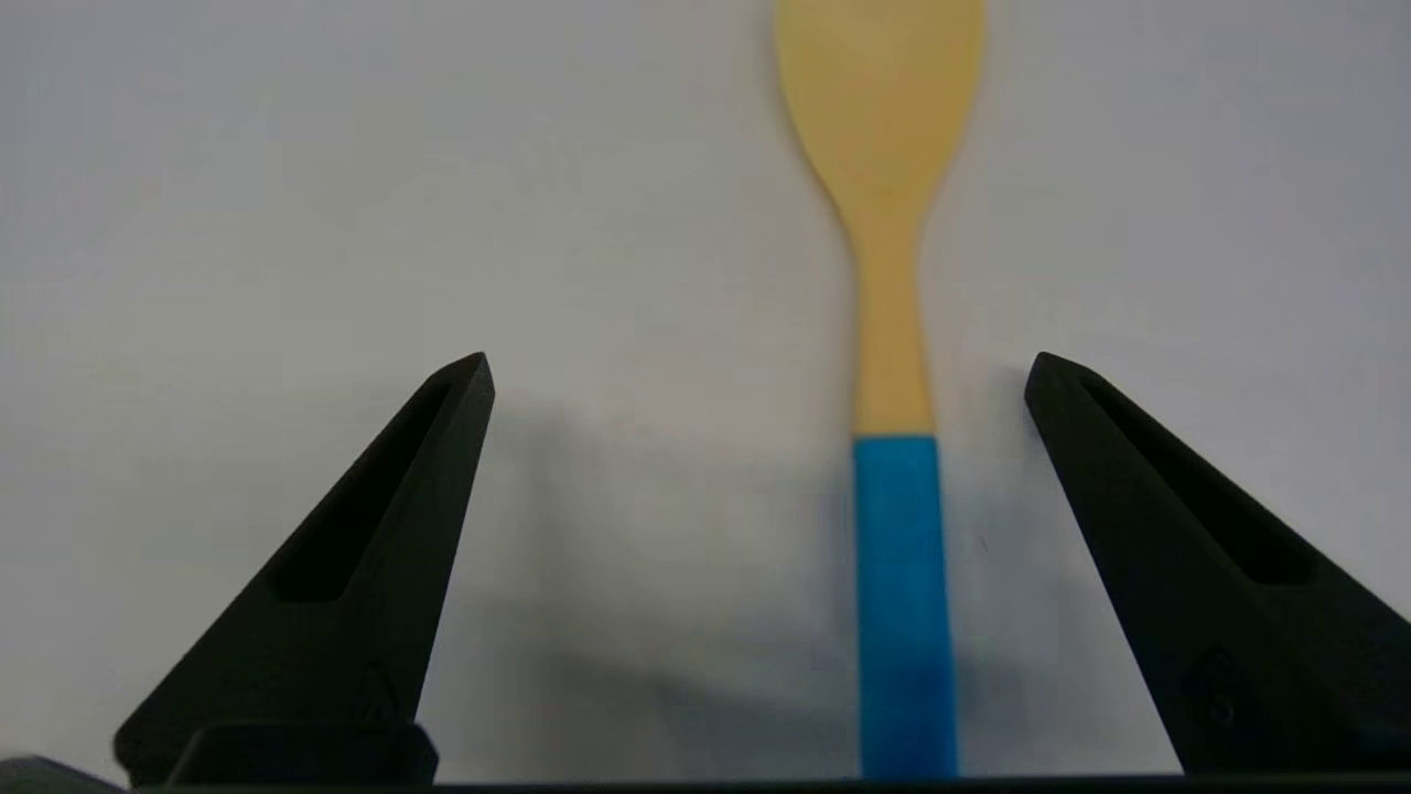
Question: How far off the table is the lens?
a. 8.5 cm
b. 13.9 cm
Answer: b.

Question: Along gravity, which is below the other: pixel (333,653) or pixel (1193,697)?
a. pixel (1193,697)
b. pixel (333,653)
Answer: a.

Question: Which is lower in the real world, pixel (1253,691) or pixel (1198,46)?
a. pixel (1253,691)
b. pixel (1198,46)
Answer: b.

